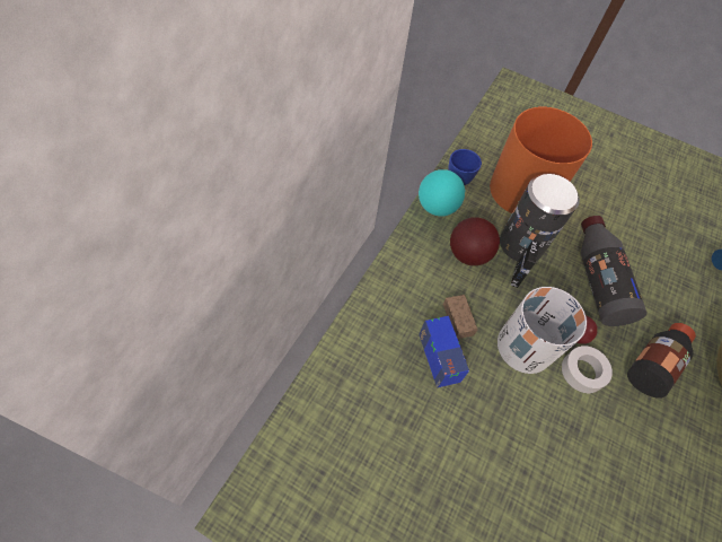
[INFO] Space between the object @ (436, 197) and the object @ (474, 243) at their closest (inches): 1.0 inches
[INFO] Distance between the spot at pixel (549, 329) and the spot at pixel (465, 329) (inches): 4.5 inches
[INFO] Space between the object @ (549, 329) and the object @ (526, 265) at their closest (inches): 1.9 inches
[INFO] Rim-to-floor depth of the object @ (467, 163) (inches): 1.2 inches
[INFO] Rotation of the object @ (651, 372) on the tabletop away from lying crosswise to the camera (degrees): 45 degrees
